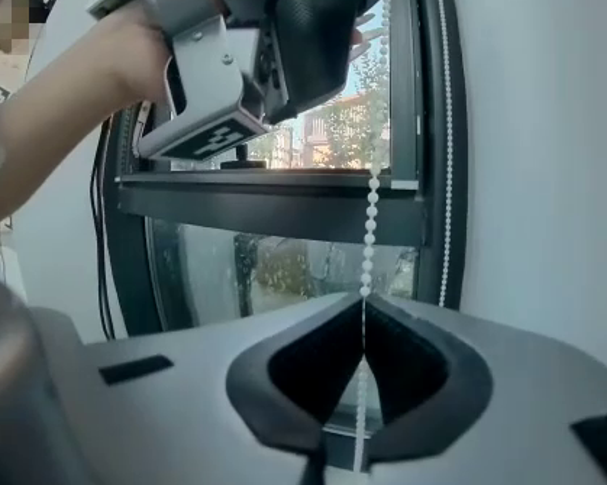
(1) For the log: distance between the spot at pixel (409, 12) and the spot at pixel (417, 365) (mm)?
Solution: around 364 mm
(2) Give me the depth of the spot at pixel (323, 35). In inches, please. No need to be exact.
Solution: around 4 in
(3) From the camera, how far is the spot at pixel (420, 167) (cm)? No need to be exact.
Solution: around 22 cm
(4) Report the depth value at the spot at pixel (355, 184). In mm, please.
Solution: around 251 mm
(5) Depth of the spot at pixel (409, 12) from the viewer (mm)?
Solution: around 161 mm
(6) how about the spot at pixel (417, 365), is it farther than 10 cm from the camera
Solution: no
